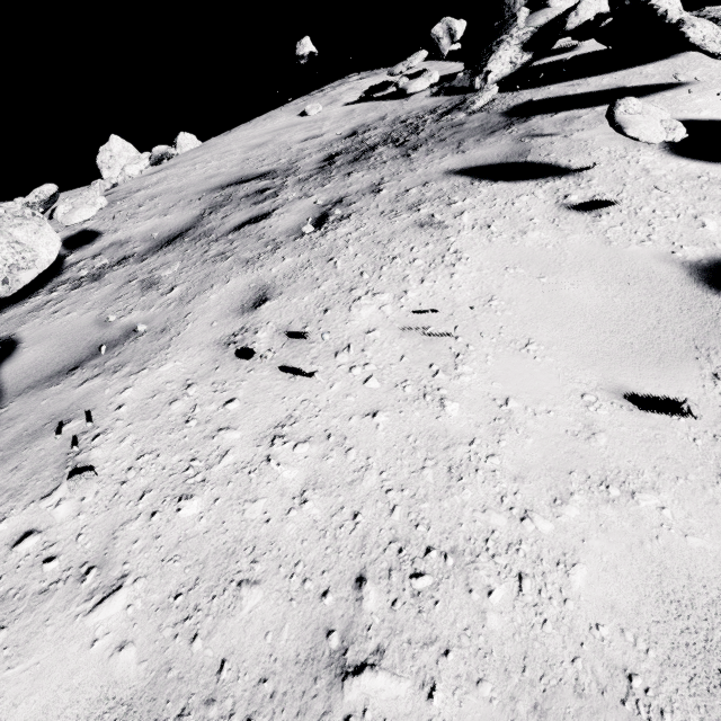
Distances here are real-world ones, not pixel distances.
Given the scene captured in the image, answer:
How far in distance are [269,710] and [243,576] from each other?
377 millimetres

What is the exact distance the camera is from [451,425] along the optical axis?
1.67m

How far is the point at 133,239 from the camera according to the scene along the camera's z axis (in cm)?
473

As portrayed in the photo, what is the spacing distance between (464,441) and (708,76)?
6133mm

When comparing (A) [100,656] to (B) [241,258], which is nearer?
(A) [100,656]

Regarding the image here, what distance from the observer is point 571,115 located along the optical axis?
4512mm

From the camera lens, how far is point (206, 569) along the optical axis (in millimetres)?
1301

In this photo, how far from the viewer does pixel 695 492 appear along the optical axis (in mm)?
1324

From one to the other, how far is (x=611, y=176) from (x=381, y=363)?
273 cm

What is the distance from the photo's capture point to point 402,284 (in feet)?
8.08

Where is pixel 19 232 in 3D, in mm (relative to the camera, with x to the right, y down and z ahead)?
(-3176, -1192, 3359)

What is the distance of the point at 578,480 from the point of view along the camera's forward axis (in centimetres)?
141

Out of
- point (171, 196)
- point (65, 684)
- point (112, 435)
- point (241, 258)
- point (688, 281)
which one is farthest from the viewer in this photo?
point (171, 196)

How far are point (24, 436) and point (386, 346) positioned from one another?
2.10 m

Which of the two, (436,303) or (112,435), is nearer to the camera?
(112,435)

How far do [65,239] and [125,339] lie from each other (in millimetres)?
3784

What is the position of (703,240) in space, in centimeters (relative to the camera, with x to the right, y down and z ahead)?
(227, -79, 239)

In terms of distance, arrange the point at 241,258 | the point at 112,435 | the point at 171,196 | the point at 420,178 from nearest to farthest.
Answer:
the point at 112,435, the point at 241,258, the point at 420,178, the point at 171,196

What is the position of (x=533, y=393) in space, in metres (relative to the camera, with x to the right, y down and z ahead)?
(0.84, 0.16, 1.76)

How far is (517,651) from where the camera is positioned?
104cm

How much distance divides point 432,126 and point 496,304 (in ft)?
15.8

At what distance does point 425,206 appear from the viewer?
3283 millimetres

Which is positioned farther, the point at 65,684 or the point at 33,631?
the point at 33,631
